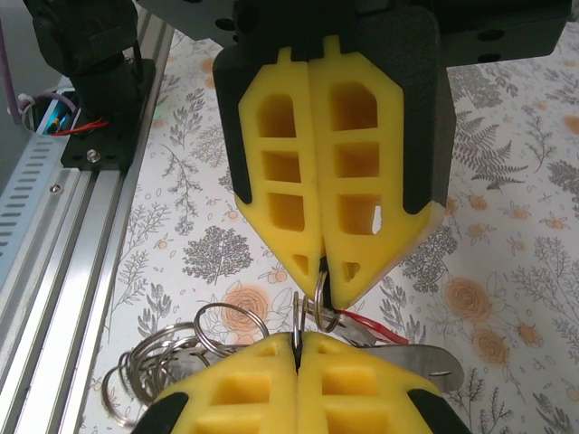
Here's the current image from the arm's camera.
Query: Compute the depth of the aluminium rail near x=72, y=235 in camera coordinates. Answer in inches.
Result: 13.1
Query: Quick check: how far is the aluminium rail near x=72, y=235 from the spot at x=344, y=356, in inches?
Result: 13.3
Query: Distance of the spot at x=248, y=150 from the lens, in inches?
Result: 3.5
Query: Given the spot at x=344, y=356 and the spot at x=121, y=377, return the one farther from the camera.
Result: spot at x=121, y=377
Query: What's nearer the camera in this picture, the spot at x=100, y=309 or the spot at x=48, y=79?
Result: spot at x=100, y=309
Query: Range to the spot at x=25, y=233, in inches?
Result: 12.9
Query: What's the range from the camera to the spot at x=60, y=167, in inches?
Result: 14.8
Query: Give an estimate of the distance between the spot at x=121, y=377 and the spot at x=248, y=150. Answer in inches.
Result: 9.8
